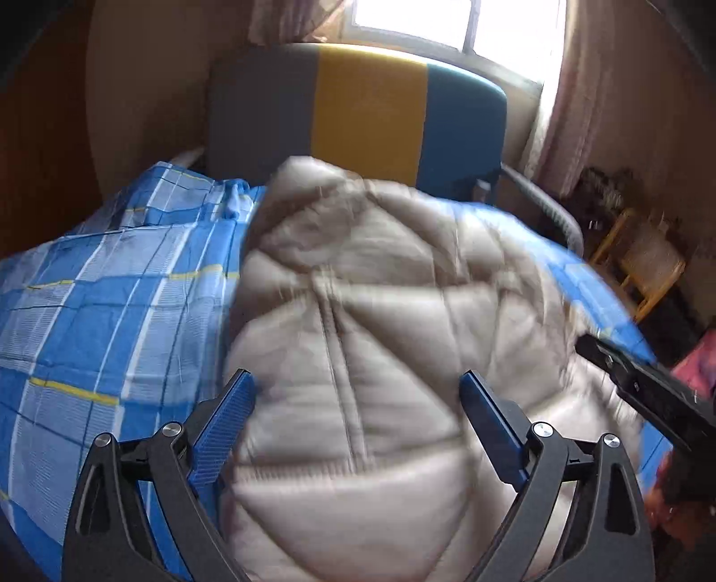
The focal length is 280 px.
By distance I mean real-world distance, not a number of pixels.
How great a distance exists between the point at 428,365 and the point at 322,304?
0.190 ft

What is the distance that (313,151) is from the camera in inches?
31.68

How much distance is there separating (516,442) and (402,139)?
0.966 metres

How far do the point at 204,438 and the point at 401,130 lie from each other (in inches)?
38.53

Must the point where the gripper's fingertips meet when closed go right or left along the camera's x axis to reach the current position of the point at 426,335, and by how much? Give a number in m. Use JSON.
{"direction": "right", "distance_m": 0.031}

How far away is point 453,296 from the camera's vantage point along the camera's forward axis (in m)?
0.140

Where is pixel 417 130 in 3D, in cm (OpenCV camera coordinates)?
(20.3, -57.7, 81.6)

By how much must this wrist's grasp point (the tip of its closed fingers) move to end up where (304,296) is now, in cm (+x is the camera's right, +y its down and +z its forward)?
(-2.7, -3.6, 0.8)

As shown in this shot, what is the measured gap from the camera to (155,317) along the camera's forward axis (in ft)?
0.732

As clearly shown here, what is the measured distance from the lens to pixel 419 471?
0.305ft

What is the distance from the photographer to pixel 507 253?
16.3cm

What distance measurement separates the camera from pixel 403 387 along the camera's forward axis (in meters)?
0.113

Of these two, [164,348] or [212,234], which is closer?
[164,348]

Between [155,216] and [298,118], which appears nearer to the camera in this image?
[155,216]

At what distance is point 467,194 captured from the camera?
98.1cm

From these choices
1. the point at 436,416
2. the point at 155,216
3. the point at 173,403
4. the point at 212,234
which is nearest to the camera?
the point at 436,416

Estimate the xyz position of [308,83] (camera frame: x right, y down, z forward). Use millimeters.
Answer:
(-158, -678, 674)

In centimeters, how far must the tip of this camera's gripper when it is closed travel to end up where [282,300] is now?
5.3

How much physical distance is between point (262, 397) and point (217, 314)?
157 millimetres

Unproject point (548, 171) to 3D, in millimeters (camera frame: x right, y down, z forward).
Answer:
(954, -634, 1041)

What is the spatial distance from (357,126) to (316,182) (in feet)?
2.536

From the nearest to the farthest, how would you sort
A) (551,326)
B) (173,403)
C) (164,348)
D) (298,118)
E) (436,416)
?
(436,416), (551,326), (173,403), (164,348), (298,118)

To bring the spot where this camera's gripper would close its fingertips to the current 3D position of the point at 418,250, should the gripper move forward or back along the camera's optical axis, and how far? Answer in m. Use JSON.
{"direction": "forward", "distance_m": 0.022}

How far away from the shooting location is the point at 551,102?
2.620ft

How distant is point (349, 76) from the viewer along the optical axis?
681 millimetres

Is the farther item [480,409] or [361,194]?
[361,194]

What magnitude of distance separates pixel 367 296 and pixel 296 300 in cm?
3.6
